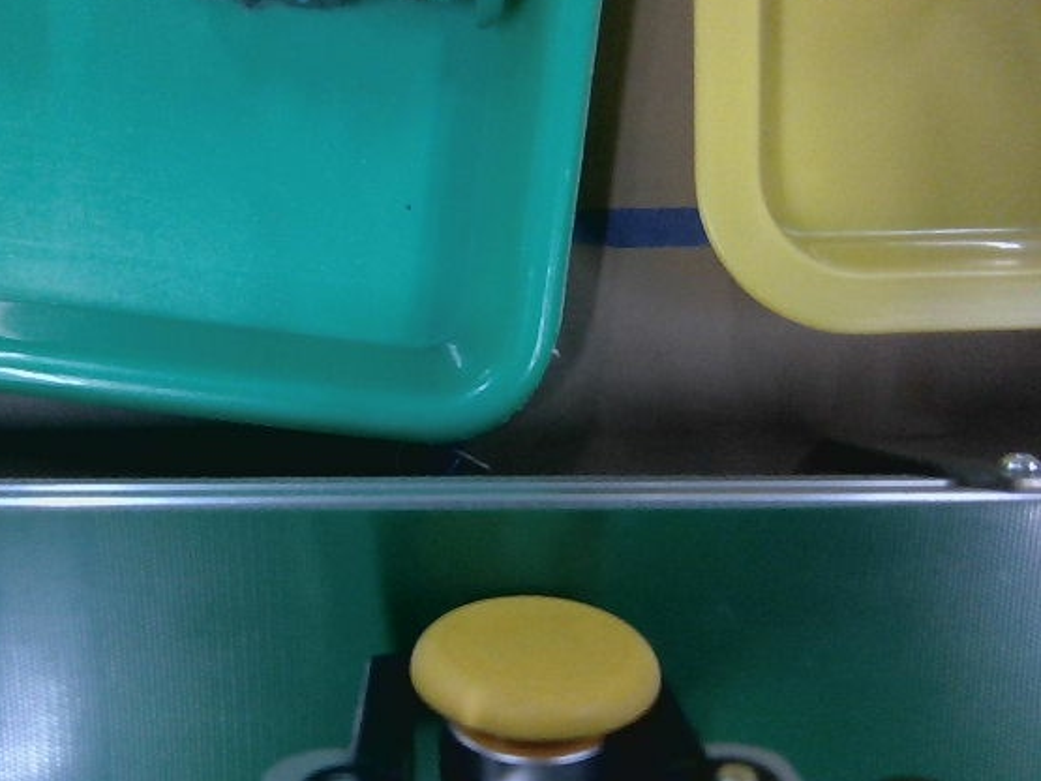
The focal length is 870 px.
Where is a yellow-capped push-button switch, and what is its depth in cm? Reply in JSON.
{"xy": [526, 673], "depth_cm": 13.2}
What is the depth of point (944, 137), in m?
0.221
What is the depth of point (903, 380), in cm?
22.8
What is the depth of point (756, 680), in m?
0.157
